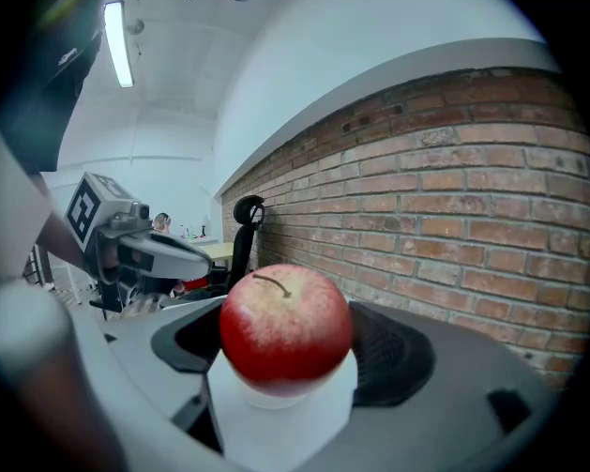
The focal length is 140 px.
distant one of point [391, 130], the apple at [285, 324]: Point [391, 130]
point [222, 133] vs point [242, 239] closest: Point [242, 239]
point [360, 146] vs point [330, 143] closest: Point [360, 146]
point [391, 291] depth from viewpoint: 0.37 meters
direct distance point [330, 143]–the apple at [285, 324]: 0.62 meters
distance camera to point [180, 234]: 1.79 meters
